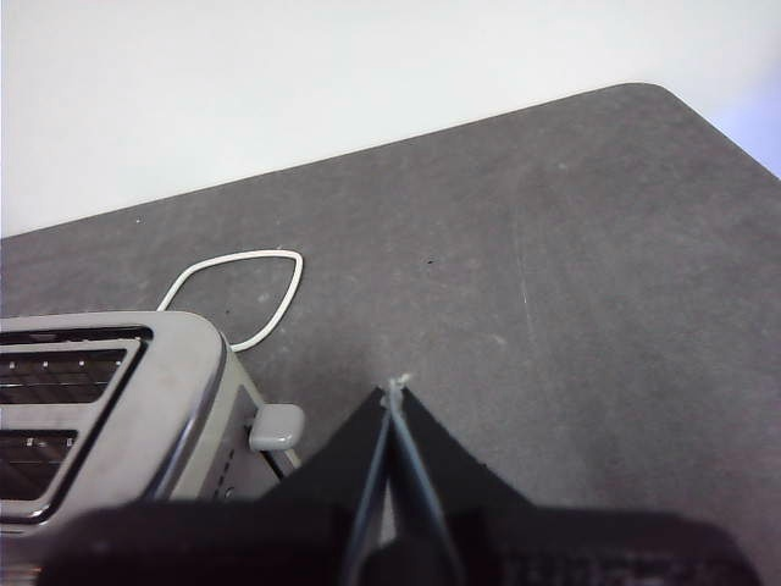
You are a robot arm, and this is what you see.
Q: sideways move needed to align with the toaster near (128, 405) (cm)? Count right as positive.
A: -13.5
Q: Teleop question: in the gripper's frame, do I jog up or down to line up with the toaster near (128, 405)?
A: down
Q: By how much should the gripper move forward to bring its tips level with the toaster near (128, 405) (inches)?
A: 4.8
